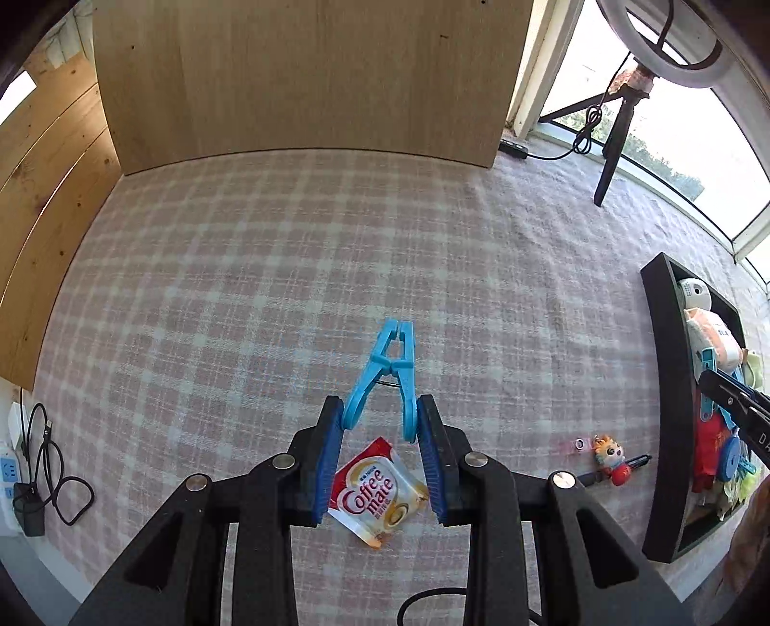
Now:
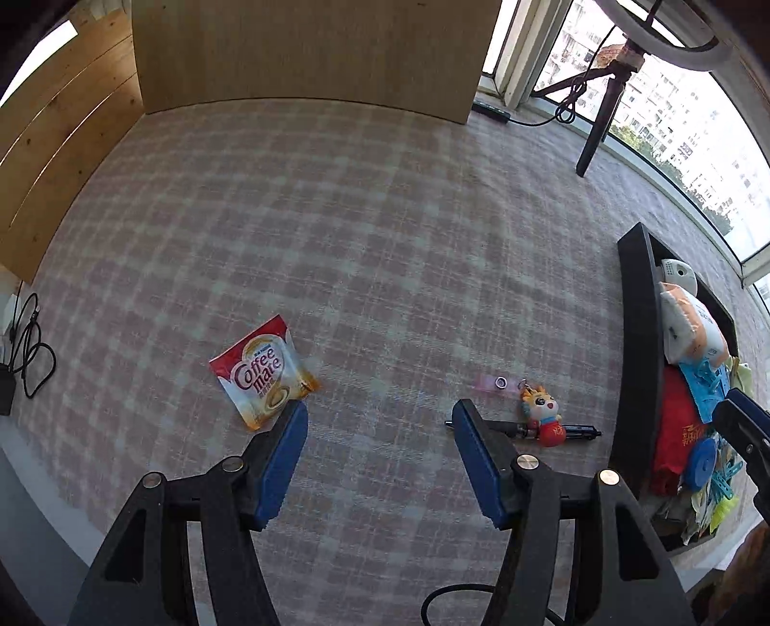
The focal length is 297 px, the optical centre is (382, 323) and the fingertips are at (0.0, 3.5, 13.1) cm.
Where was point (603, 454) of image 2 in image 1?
[653, 473]
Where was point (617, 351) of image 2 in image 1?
[654, 379]
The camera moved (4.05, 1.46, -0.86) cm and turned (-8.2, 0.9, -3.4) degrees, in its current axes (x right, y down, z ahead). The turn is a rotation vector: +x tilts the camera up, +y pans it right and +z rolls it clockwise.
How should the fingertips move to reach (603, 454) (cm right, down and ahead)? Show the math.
Same point in image 1: (653, 473)
Lens distortion: too large to triangulate
Depth by eye ~ 18.8 cm
Right of the camera ~ 19.4 cm
Down from the camera ~ 11.5 cm
Offset = (right, down, depth) - fingertips = (19.4, 11.5, 18.8) - (0.0, 3.5, 13.1) = (19.4, 8.0, 5.7) cm
Would the fingertips close on that exact spot? no
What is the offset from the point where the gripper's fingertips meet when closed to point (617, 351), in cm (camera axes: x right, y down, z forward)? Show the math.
Same point in image 1: (654, 379)
Lens distortion: too large to triangulate
Depth by eye ~ 22.0 cm
Right of the camera ~ 22.8 cm
Down from the camera ~ 2.7 cm
Offset = (right, down, depth) - fingertips = (22.8, 2.7, 22.0) - (0.0, 3.5, 13.1) = (22.8, -0.8, 8.9) cm
Would the fingertips close on that exact spot? no
